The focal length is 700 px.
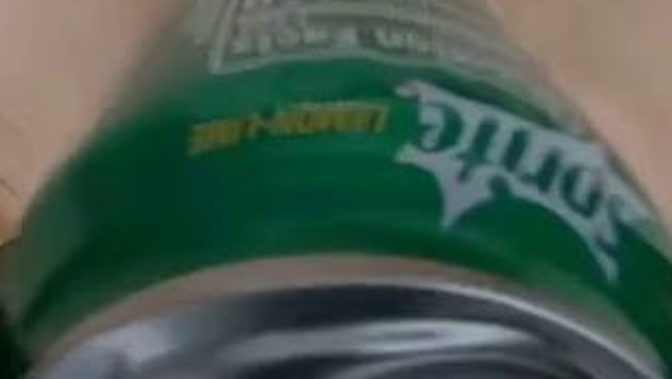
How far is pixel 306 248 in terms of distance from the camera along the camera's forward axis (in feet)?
0.177

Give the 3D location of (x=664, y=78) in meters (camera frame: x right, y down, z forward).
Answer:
(0.074, -0.026, 0.165)

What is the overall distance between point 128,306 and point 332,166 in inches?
0.77

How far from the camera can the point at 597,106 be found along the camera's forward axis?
16.8 cm

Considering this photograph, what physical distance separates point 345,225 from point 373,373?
12mm

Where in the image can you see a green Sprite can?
(371, 138)

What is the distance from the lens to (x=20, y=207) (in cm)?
17.6

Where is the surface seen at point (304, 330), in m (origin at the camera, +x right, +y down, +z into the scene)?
(-0.003, 0.010, 0.054)

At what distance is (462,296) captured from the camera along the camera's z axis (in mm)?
54

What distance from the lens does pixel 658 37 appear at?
160 millimetres

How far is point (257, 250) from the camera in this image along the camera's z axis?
5.4 cm

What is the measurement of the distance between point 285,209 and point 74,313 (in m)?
0.020

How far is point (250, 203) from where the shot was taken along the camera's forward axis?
5.6cm

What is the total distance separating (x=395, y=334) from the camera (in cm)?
5.5

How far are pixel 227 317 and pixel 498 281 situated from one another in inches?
0.82
